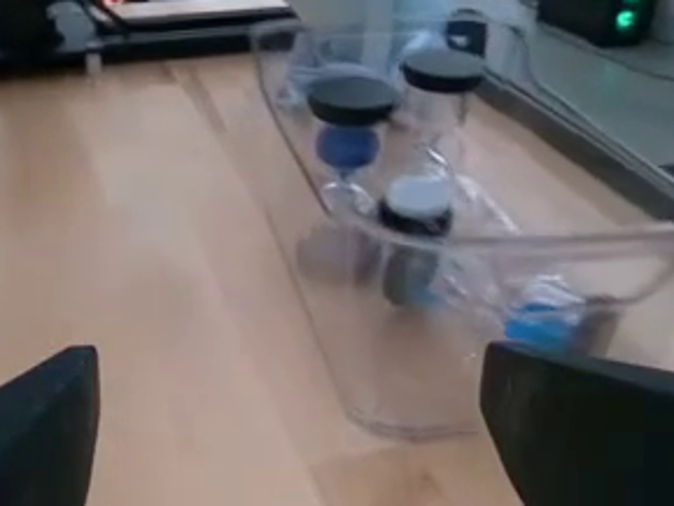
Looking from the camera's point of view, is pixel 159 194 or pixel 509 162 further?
pixel 509 162

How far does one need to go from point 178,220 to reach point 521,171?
9.72 inches

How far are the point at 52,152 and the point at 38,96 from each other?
0.356ft

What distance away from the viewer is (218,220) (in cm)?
46.6

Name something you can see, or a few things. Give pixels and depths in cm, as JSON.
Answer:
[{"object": "tray", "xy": [490, 278], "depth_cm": 29.1}]

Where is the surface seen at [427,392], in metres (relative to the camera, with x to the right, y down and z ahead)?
(0.040, 0.064, 0.358)

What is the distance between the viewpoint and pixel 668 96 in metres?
3.078

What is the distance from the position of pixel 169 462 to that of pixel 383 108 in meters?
0.191

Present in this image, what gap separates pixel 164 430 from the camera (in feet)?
1.049

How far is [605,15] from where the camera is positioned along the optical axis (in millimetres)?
3506

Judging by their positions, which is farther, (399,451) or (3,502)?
(399,451)

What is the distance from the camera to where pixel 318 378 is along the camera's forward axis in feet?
1.172

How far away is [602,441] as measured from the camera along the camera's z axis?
85 mm

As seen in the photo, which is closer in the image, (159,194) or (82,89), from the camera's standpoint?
(159,194)

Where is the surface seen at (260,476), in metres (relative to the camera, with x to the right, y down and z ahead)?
(-0.032, 0.091, 0.306)

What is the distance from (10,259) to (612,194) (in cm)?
38.9

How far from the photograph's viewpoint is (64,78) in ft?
2.084

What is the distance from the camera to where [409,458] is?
12.71 inches
